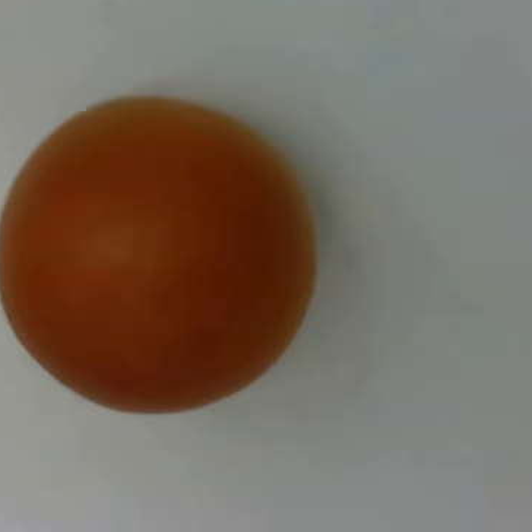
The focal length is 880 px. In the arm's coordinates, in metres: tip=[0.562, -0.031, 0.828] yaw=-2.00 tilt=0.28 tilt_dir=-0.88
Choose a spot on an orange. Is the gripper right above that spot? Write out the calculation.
Orange: pixel (158, 233)
Going straight down, the gripper lands at: (267, 324)
Offset right in the image ~ -0.019 m
Offset up in the image ~ 0.018 m
Image right, in the arm's axes = (cos(yaw), sin(yaw)) = (cos(-2.00), sin(-2.00)) = (-0.416, -0.909)
Image up, in the arm's axes = (-sin(yaw), cos(yaw)) = (0.909, -0.416)
Move = offset right * image right + offset up * image up = -0.019 * (-0.416, -0.909) + 0.018 * (0.909, -0.416) = (0.024, 0.010) m
Goal = tip + move = (0.562, -0.031) + (0.024, 0.010) = (0.586, -0.021) m
Length of the move = sqrt(0.024**2 + 0.010**2) = 0.026 m
Lined up (within 0.02 m)? 0.026 >= 0.02, so no
